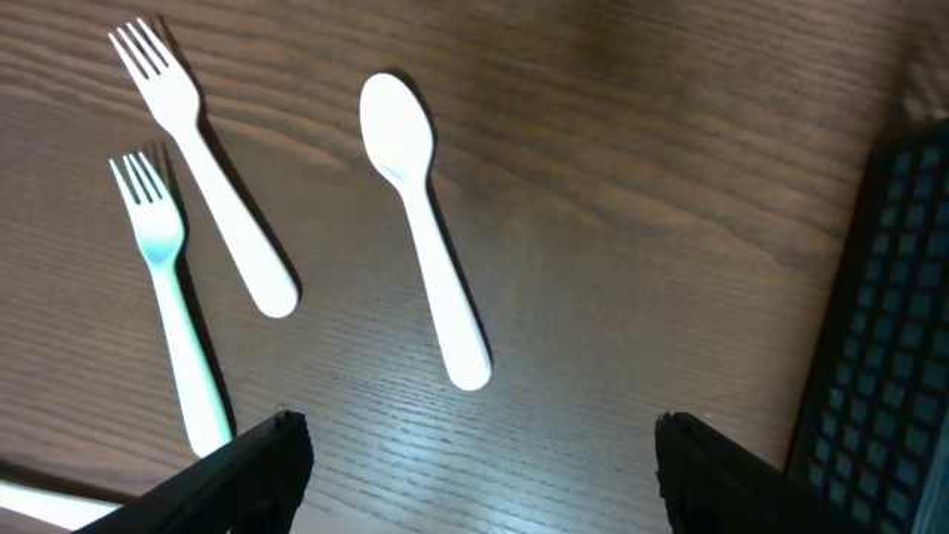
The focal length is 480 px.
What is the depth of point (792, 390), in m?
0.245
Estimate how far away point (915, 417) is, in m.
0.179
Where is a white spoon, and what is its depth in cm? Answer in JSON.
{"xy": [396, 128], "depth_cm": 23.4}
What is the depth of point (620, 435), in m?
0.249
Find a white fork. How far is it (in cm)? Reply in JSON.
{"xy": [166, 88], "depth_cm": 24.1}
